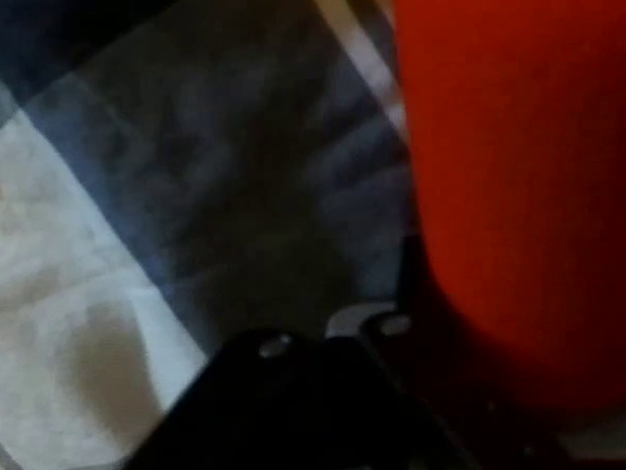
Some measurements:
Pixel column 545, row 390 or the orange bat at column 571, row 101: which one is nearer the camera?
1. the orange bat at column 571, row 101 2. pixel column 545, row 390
1.
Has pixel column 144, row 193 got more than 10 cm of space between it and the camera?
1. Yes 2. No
1.
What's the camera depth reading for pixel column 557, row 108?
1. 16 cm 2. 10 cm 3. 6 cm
2.
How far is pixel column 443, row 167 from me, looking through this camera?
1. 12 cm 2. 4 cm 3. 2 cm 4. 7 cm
1.
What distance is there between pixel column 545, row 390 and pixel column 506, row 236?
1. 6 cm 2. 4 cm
2.
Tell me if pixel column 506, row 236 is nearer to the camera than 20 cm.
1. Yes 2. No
1.
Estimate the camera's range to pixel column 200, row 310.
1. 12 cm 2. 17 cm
2.
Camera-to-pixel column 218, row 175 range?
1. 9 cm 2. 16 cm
2.
